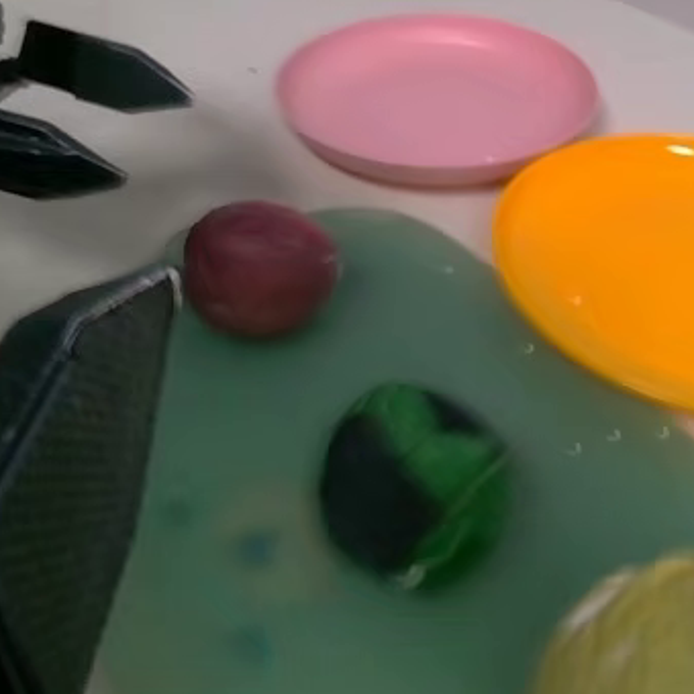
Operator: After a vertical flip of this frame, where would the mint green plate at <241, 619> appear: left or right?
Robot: Left.
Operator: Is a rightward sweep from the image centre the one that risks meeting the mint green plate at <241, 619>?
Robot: No.
